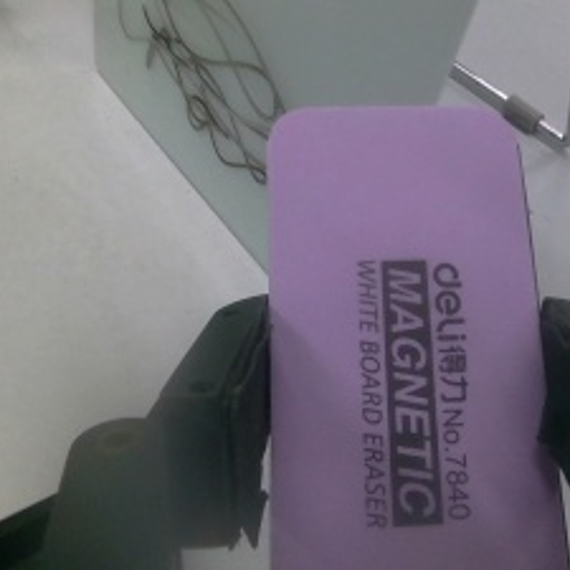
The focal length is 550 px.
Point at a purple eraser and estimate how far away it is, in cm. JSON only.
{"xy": [419, 500], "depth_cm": 7.8}
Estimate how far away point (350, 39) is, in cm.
14.5
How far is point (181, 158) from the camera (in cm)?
23.9
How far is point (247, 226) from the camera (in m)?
0.213
